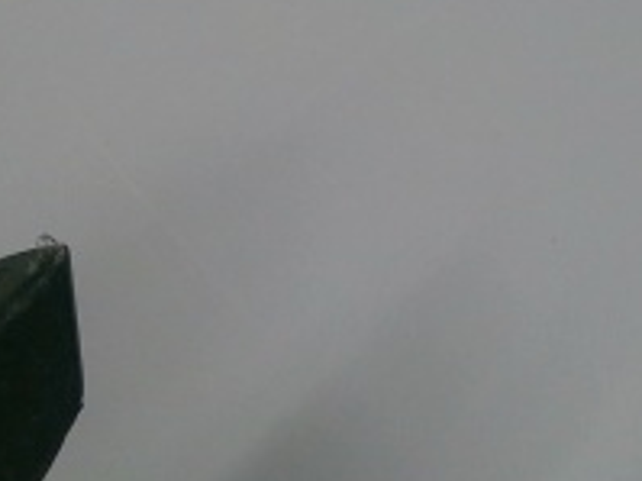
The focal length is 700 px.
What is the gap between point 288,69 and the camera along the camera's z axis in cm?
22.5

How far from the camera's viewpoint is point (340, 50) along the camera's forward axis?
0.756 ft

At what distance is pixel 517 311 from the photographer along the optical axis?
0.562ft

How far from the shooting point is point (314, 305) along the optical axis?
0.173 meters

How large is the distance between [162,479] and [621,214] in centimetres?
13.4

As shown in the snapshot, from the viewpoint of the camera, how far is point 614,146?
0.203 metres

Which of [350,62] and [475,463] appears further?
[350,62]

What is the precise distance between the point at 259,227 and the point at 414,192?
0.044m

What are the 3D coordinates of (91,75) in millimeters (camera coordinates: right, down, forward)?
(-74, -53, 225)

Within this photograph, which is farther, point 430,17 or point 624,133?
point 430,17

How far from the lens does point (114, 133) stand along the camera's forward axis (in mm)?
209

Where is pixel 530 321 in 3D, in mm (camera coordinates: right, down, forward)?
(50, 19, 170)

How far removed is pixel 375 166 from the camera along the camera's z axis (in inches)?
7.87

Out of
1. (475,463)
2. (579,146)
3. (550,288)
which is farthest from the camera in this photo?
(579,146)

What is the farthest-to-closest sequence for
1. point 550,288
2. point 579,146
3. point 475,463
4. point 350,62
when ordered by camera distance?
1. point 350,62
2. point 579,146
3. point 550,288
4. point 475,463

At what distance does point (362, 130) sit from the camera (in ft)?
0.683

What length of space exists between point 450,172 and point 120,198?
0.303ft

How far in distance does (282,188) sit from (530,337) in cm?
7.7

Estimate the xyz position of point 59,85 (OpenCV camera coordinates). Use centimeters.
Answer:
(-8.4, -5.0, 22.2)

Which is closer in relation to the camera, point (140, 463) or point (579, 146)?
point (140, 463)

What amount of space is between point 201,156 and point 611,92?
126 mm

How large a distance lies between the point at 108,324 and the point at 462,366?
85mm

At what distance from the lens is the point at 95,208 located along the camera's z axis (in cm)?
19.2
